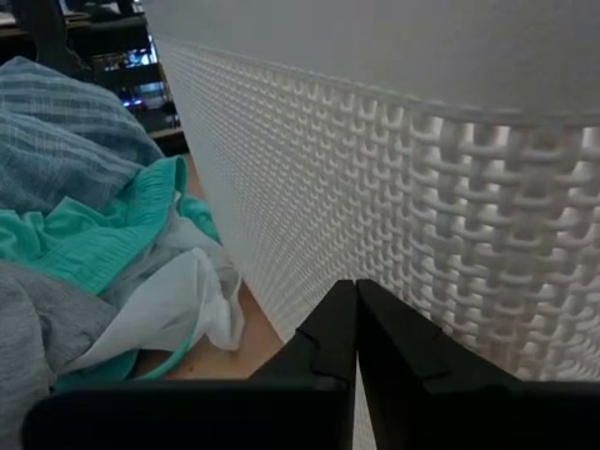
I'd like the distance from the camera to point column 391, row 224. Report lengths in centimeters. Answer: 9.4 cm
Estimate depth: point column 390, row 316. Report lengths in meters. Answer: 0.080 m
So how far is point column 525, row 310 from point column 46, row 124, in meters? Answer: 0.403 m
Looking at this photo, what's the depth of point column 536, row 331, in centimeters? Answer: 8.3 cm
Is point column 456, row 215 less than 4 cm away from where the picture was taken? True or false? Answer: False
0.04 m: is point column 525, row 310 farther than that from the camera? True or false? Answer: True
